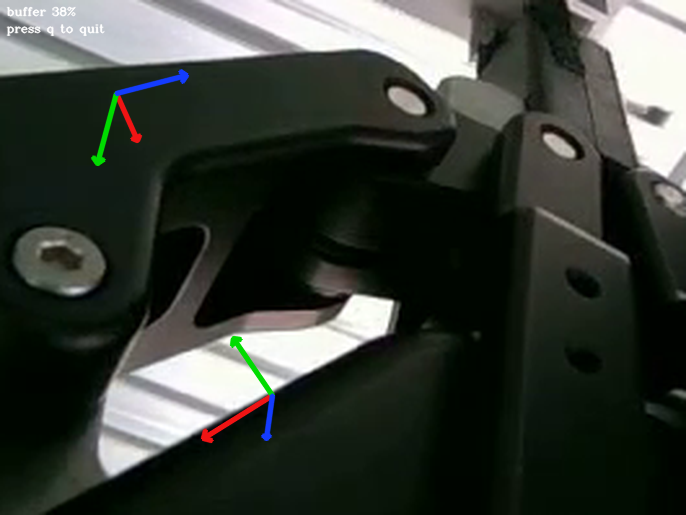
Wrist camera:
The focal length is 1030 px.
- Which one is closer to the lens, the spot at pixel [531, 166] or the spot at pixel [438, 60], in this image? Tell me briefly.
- I'd say the spot at pixel [531, 166].
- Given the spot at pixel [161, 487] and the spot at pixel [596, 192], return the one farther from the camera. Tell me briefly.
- The spot at pixel [596, 192] is deeper.
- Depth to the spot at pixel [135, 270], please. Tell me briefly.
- About 8.0 cm from the camera.
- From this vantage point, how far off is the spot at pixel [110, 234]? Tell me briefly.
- Around 8.2 cm.
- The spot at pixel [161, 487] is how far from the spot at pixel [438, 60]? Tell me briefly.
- About 33.3 cm.
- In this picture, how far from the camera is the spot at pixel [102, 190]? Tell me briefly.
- Roughly 8.6 cm.
